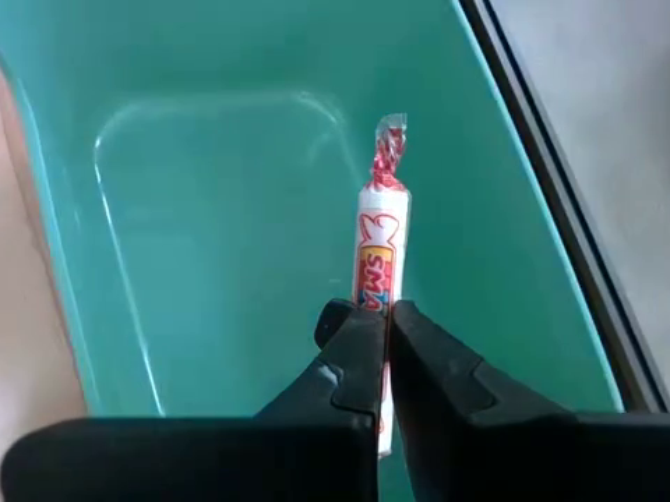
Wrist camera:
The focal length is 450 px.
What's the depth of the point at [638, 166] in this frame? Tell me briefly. About 174 cm.
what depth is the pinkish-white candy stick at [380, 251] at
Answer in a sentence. Its depth is about 10 cm.
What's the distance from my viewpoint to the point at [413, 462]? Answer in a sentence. The depth is 8 cm.
